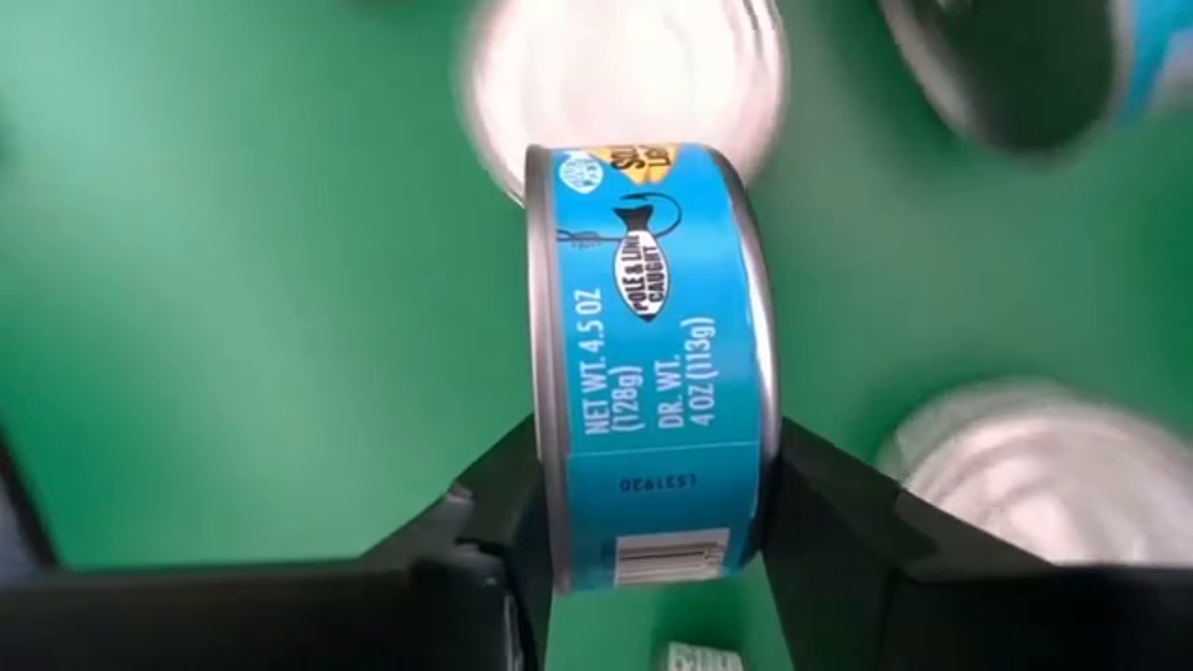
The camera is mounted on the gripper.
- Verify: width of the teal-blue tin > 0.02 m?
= yep
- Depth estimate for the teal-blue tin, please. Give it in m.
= 0.085
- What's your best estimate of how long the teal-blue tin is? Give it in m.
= 0.072
